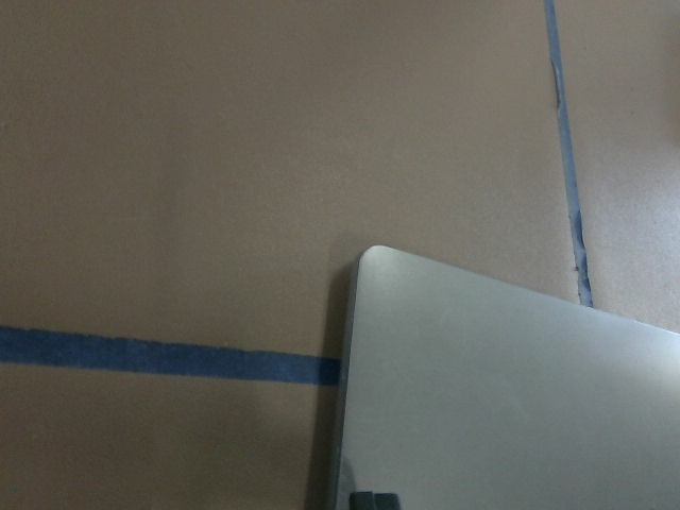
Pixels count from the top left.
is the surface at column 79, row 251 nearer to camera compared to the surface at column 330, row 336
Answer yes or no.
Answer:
Yes
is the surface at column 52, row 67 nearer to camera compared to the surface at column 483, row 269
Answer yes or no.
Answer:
Yes
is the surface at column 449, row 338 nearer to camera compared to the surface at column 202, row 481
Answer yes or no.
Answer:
No
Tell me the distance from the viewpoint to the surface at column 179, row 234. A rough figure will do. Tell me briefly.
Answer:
Looks like 17 cm.
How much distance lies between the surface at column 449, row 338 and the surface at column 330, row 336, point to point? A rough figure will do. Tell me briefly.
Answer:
It comes to 5 cm.
